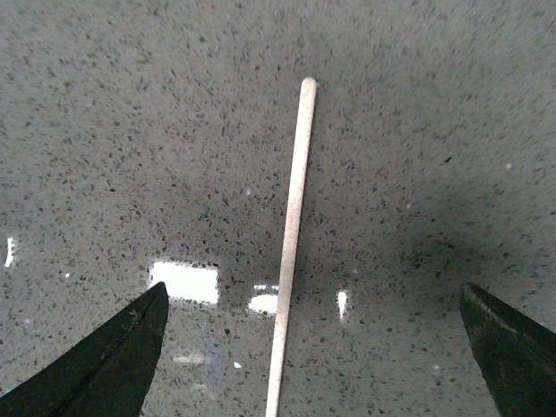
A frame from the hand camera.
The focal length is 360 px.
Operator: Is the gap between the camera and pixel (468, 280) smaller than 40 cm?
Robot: yes
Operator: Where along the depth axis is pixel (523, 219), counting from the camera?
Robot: 16.5 cm
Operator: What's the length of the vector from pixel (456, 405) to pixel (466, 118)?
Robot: 13.8 cm
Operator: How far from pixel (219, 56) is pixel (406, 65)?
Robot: 9.0 cm
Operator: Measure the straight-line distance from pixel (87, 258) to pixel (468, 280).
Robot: 18.9 cm
